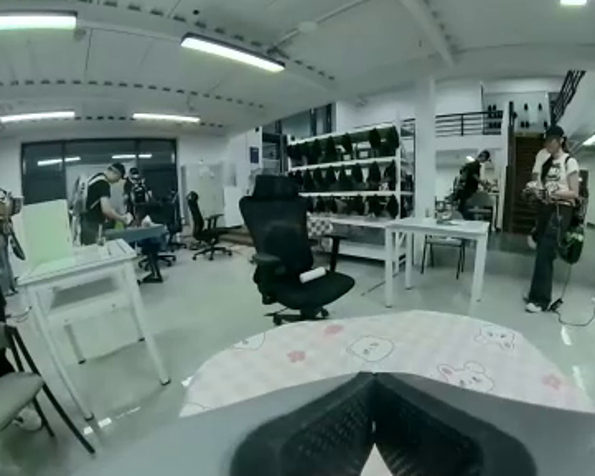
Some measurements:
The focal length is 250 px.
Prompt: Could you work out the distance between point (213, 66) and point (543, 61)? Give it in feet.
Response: About 13.2ft

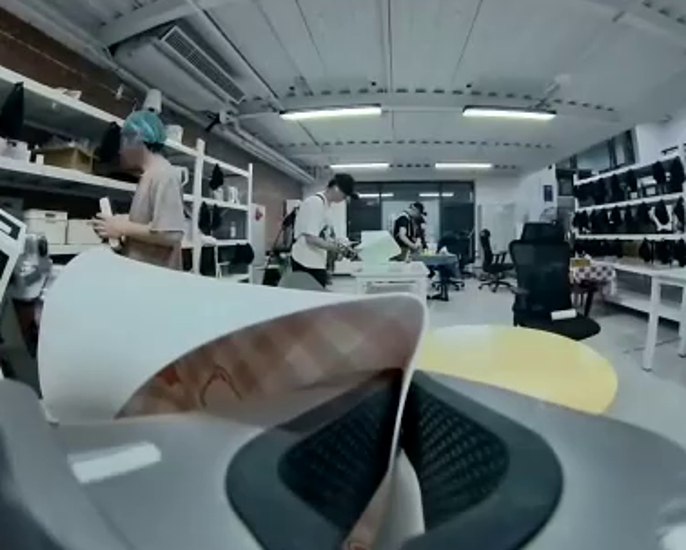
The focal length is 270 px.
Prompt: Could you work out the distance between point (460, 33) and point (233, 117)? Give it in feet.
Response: About 8.4ft

